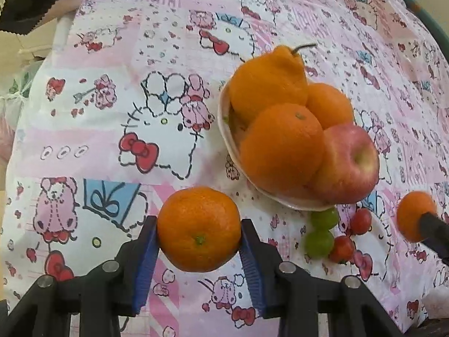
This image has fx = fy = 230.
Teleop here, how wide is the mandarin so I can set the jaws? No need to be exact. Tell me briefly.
I'd estimate 4 centimetres.
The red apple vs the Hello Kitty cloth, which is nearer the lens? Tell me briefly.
the red apple
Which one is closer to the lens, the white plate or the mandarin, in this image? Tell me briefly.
The mandarin, I think.
